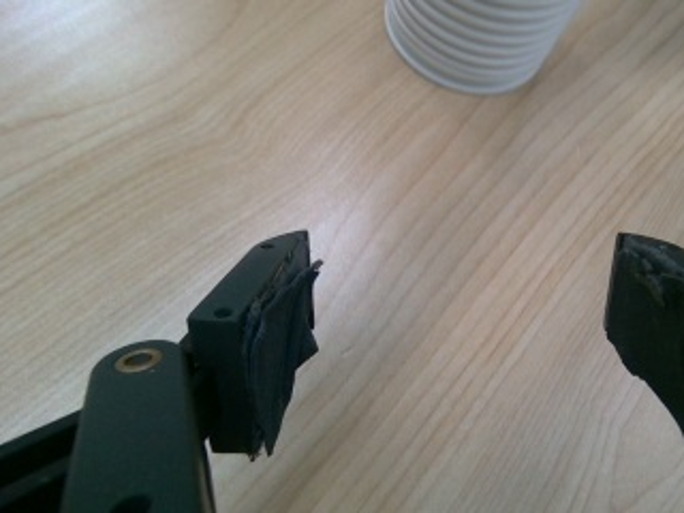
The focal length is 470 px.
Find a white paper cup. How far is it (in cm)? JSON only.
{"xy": [475, 43], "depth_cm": 16.6}
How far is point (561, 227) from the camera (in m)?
0.17
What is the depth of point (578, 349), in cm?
15.8
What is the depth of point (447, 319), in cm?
15.4
